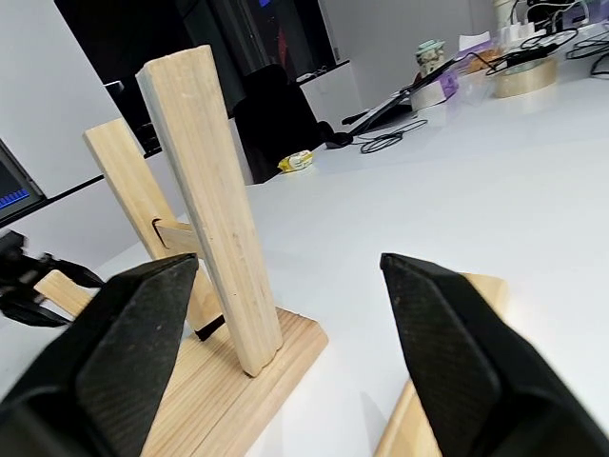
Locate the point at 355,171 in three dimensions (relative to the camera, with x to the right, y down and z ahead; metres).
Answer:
(0.128, -0.158, 0.619)

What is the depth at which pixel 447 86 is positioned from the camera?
83.0cm

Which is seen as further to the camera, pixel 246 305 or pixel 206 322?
pixel 206 322

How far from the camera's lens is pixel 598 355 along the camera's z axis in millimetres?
167

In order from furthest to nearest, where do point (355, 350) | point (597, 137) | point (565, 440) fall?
point (597, 137), point (355, 350), point (565, 440)

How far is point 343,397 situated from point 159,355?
17.3 centimetres

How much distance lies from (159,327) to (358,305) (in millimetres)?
231

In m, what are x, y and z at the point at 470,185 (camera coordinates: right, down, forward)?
(0.234, -0.080, 0.387)

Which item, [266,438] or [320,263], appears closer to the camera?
[266,438]

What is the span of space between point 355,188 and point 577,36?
0.93m

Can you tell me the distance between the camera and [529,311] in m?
0.21

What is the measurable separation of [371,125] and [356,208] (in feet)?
1.78

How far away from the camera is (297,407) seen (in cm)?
21.9

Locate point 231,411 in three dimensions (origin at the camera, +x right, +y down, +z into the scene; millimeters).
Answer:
(-46, 121, 211)

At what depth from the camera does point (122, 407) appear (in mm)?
62

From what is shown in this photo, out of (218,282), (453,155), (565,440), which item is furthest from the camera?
(453,155)

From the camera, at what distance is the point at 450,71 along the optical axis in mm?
848

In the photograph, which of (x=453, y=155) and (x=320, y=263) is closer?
(x=320, y=263)

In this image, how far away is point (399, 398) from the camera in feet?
0.58

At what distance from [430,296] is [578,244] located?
0.26 metres

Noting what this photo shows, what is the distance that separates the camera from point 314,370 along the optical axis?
0.788 feet

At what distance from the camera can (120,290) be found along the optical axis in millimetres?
70

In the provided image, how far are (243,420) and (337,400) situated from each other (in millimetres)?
69
